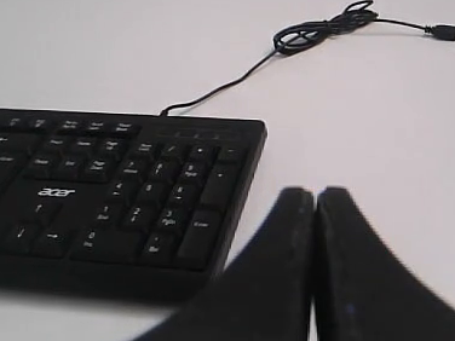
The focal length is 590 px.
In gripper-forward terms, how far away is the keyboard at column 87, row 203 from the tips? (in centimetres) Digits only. 17.9
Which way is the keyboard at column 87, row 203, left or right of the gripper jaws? left
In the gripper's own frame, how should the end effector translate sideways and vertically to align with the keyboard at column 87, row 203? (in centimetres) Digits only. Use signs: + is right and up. -11.6, -9.3
